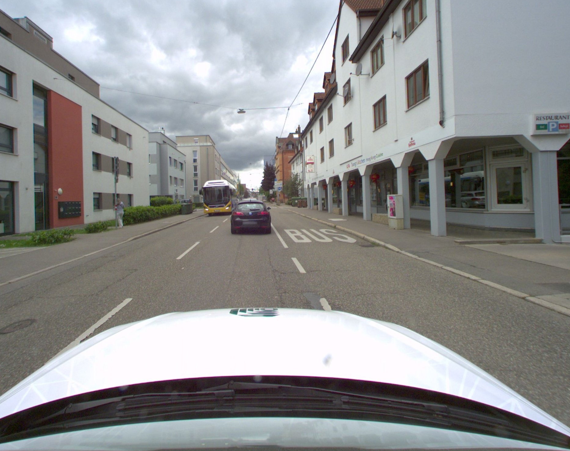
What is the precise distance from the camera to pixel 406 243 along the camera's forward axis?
9.67 m

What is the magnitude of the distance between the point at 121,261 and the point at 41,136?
1373cm

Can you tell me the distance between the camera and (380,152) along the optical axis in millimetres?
14641

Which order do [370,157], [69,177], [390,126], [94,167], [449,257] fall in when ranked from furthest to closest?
[94,167] > [69,177] > [370,157] > [390,126] > [449,257]

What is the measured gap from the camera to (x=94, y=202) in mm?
21177

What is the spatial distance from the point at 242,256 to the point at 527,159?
1049 centimetres

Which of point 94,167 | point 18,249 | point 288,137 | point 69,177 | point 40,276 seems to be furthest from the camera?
point 288,137

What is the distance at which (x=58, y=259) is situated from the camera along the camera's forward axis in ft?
25.1

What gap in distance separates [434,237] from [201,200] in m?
50.2

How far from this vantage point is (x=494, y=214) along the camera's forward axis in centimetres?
1180

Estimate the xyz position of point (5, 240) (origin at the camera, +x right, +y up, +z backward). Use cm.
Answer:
(-1135, -64, -1082)

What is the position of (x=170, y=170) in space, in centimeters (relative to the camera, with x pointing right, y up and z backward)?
(-1673, 781, -4059)

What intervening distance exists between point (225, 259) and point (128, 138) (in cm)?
2561

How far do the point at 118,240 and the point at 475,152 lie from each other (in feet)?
49.0

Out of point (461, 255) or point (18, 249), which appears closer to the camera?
point (461, 255)

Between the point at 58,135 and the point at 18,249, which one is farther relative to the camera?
the point at 58,135

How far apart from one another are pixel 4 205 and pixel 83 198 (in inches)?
205

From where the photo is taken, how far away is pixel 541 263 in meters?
7.00

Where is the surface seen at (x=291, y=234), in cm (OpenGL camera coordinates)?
(16, -34, -1234)

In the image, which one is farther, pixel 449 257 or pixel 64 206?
pixel 64 206

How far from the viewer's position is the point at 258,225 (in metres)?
12.0

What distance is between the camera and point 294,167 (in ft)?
191

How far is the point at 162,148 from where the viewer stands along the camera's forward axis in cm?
3904
